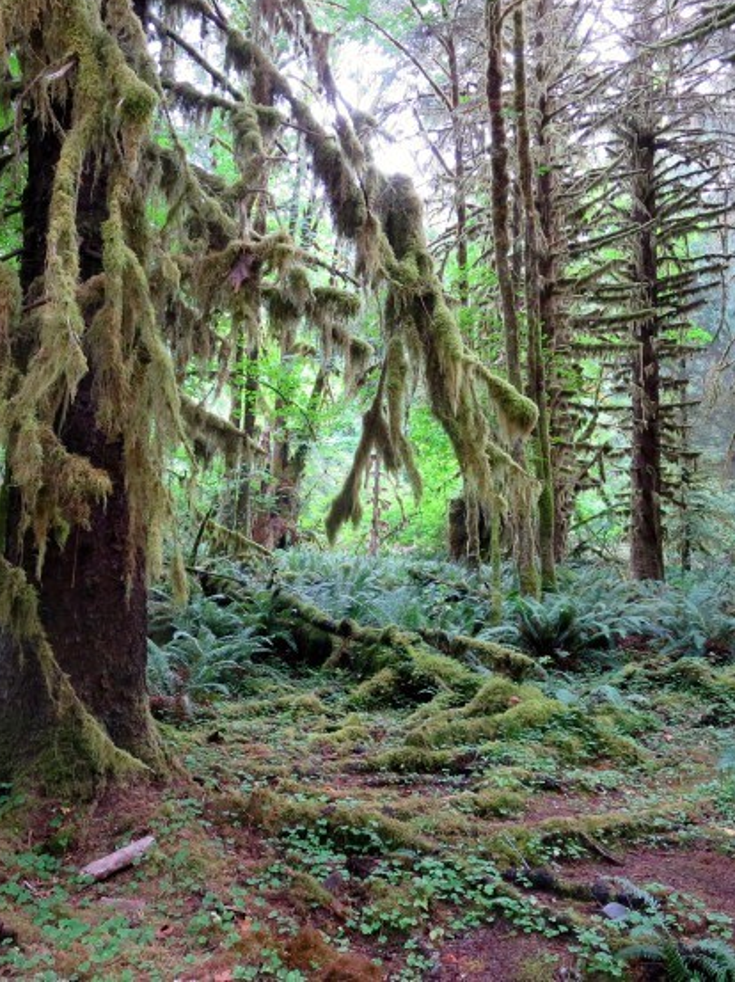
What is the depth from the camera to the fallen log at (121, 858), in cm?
364.1
